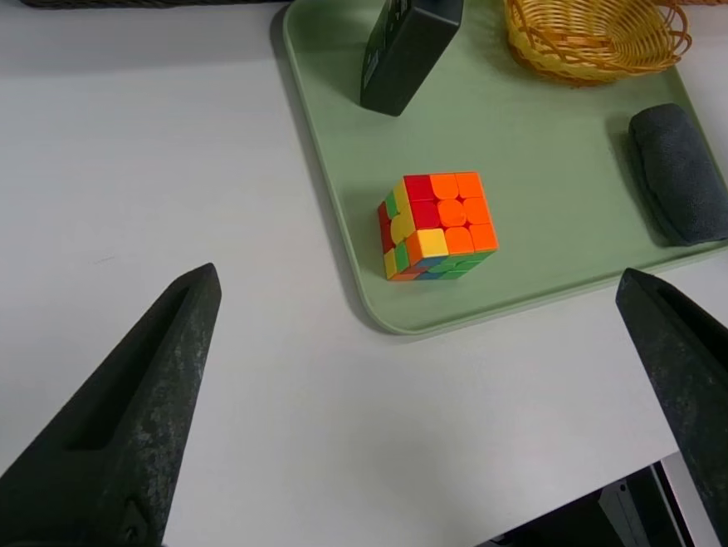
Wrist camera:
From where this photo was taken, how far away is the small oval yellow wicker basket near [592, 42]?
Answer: 48.0 centimeters
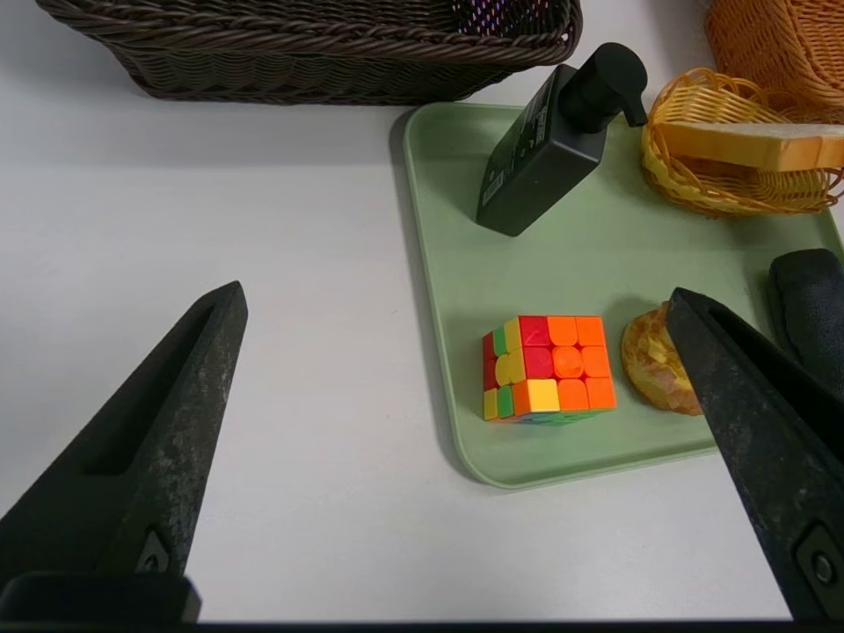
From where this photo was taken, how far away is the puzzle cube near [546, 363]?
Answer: 31.4 centimeters
